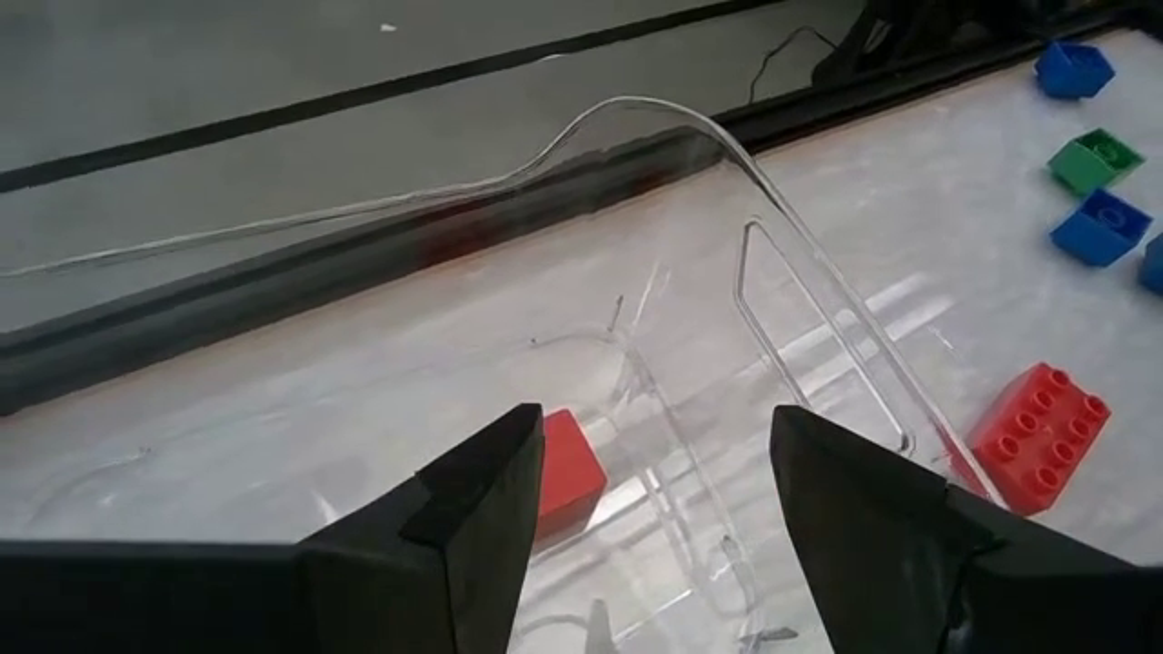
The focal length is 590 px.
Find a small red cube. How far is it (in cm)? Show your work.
Pixel: (571, 471)
Edges: (569, 528), (577, 421)
Size in the image = √((577 - 569)² + (528 - 421)²) = 107 px
Real size ≈ 3.6 cm
Depth = focal length × real size / size in the image = 590 × 3.6 / 107 = 19.9 cm
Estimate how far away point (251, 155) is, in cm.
141.5
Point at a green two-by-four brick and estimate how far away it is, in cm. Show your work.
Pixel: (1096, 160)
Edges: (1063, 185), (1119, 142)
Size in the image = √((1119 - 1063)² + (185 - 142)²) = 71 px
Real size ≈ 4.0 cm
Depth = focal length × real size / size in the image = 590 × 4.0 / 71 = 33.2 cm
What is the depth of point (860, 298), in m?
0.289
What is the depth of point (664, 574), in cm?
21.0
